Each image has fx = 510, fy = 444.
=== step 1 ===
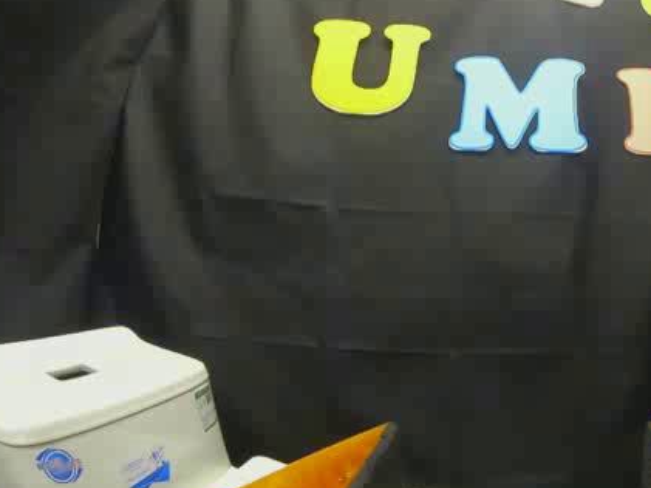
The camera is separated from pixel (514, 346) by 114.1cm.
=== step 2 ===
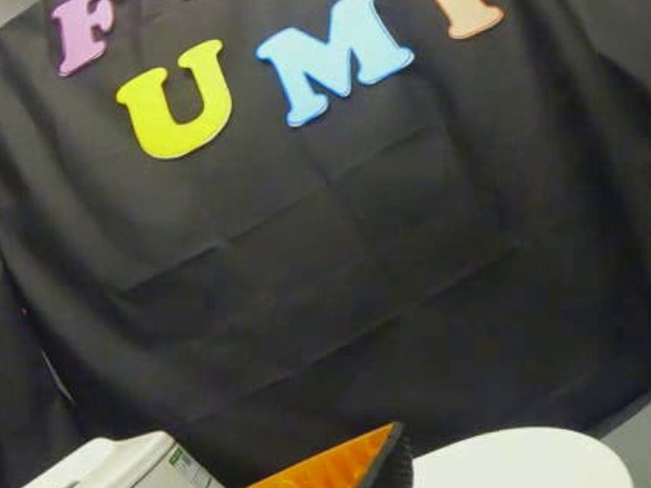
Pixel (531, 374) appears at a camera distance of 110.1cm.
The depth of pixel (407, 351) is 113.6cm.
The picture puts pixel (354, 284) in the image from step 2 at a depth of 116.3cm.
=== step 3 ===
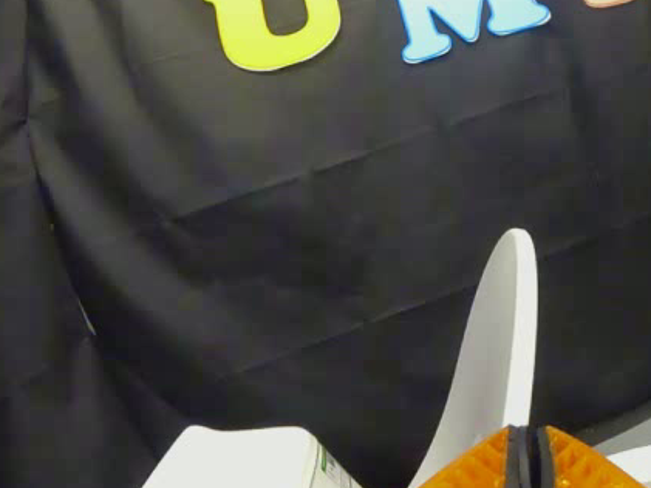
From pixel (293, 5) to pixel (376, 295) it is 75.5cm.
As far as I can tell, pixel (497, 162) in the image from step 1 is 118.3cm from the camera.
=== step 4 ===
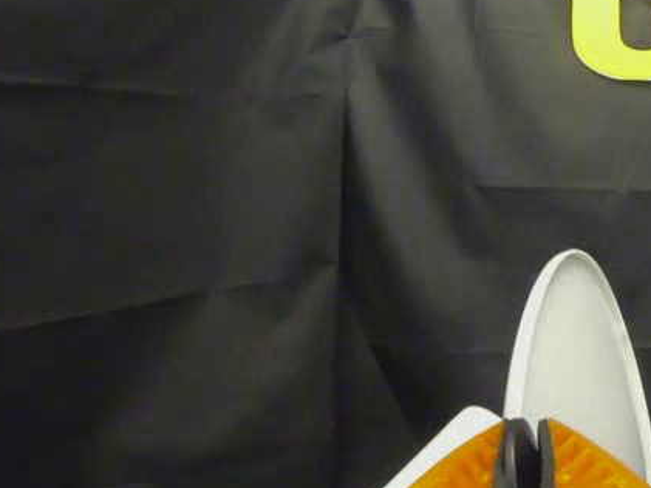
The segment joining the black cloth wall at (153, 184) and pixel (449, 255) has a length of 59.0cm.
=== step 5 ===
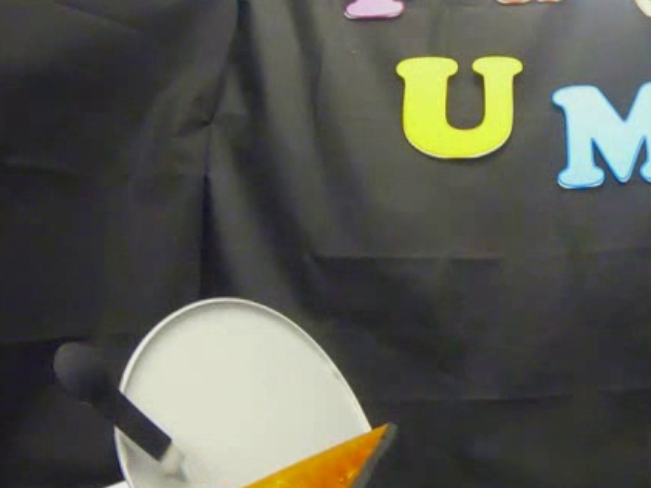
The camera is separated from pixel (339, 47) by 124.6cm.
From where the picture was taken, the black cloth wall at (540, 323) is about 104.4cm away.
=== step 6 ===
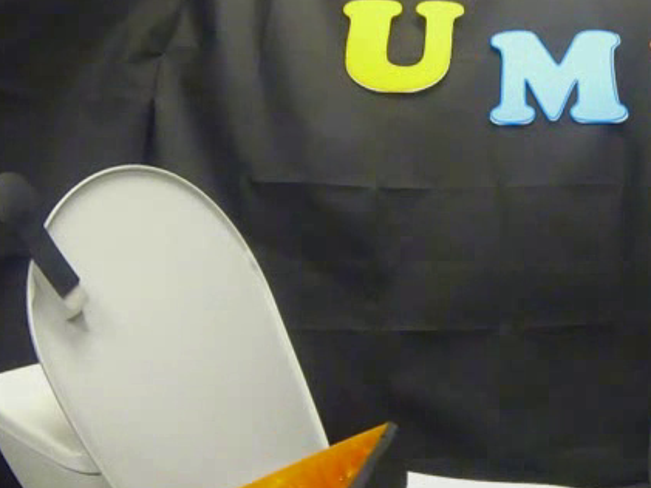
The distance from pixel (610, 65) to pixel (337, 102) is 71.9cm.
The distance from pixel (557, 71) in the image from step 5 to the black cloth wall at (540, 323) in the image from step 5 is 72.4cm.
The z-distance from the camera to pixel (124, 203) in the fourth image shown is 69.8cm.
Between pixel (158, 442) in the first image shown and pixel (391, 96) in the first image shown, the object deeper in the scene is pixel (391, 96) in the first image shown.
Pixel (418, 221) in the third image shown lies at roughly 105.5cm from the camera.
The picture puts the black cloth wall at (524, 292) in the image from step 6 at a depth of 111.4cm.
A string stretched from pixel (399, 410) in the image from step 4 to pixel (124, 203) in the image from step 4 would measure 79.9cm.
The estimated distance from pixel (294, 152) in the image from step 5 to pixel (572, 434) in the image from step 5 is 99.9cm.
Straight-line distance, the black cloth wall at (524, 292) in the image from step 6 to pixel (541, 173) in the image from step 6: 33.4cm.
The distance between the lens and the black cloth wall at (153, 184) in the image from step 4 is 73.3cm.
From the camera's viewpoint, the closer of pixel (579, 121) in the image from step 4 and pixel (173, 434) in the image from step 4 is pixel (173, 434) in the image from step 4.
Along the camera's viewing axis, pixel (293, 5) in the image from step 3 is 103.6cm out.
